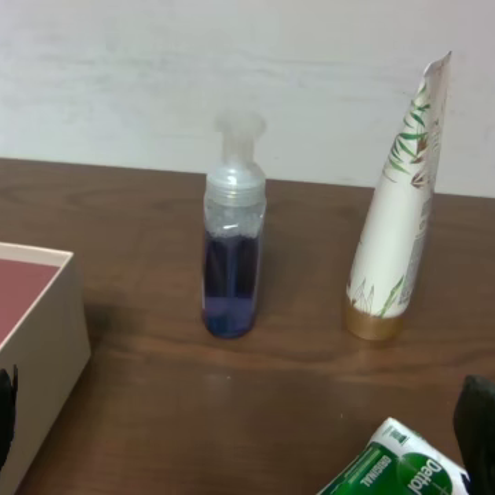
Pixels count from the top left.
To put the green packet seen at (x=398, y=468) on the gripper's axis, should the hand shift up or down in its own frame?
down
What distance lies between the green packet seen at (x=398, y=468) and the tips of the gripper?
around 18.3 cm
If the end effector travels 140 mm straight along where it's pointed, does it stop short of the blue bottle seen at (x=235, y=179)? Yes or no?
yes
